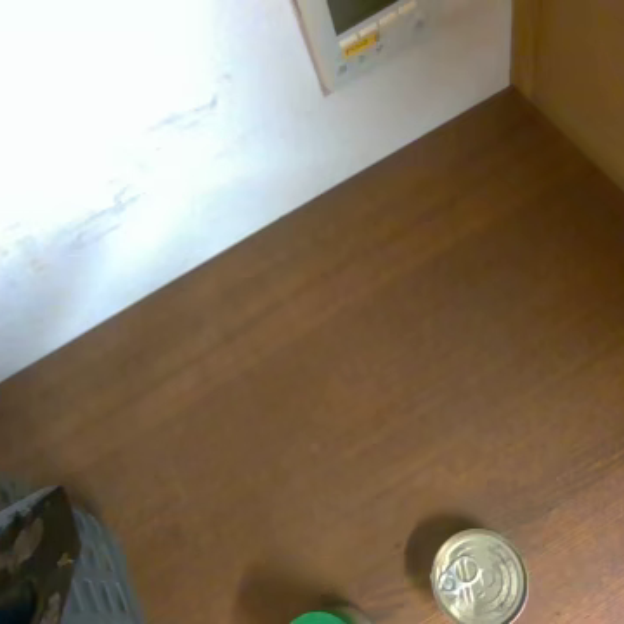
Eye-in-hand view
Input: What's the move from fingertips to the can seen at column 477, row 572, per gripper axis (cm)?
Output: 8.3 to the right, then 30.2 down, then 24.6 forward
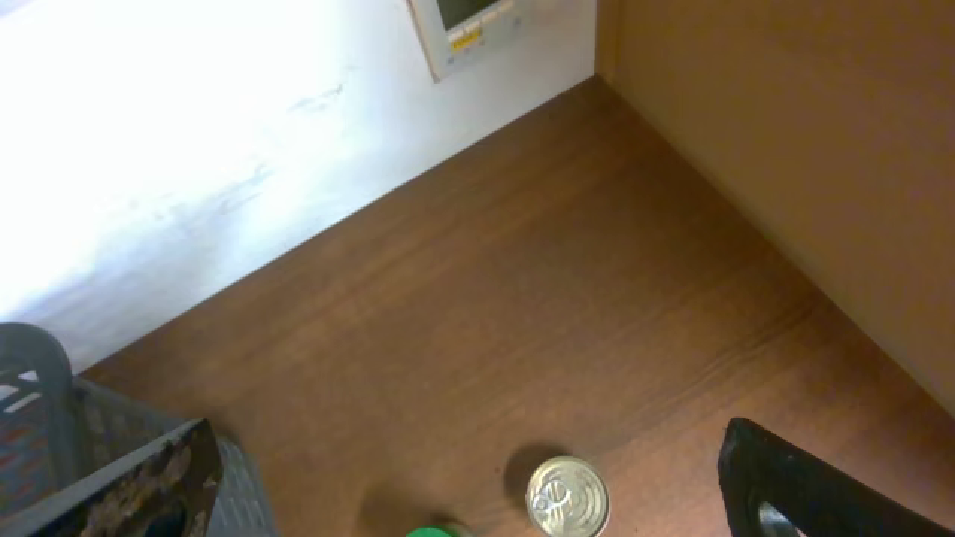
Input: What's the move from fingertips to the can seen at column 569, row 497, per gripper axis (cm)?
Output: 8.6 to the right, then 30.4 down, then 24.3 forward
